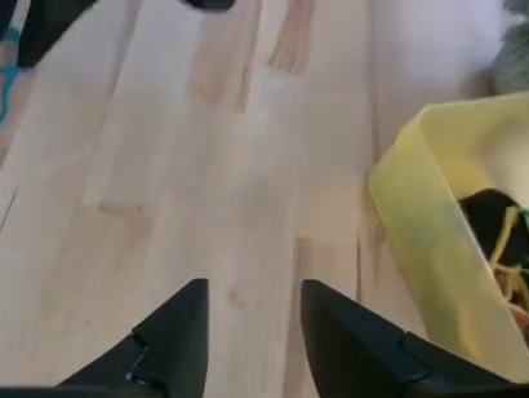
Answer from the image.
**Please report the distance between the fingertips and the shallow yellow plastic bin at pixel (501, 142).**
roughly 291 millimetres

